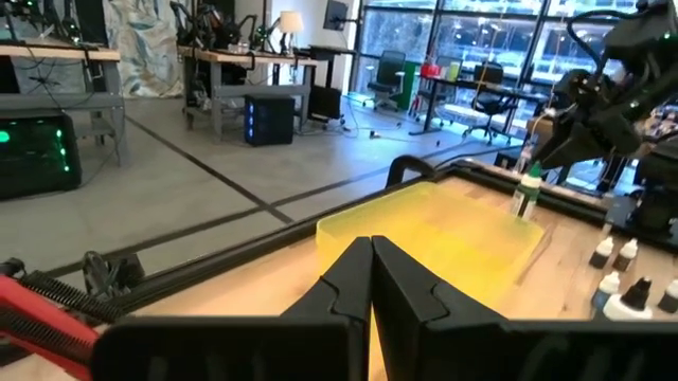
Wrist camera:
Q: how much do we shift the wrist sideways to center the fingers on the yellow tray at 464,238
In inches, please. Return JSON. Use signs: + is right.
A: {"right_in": 6.9}
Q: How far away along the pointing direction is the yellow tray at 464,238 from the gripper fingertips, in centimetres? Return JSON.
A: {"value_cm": 37.0}
